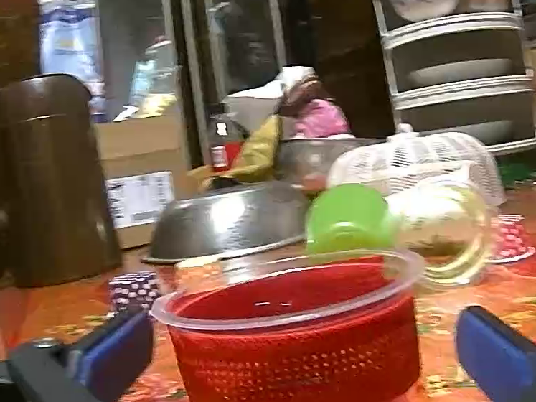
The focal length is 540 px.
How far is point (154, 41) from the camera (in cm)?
132.4
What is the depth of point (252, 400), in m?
0.122
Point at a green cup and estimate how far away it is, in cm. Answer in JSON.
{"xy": [349, 217], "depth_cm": 37.4}
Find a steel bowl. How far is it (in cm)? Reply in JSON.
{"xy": [250, 217], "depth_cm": 64.4}
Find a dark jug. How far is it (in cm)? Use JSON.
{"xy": [30, 175], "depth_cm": 59.4}
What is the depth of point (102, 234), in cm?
64.8
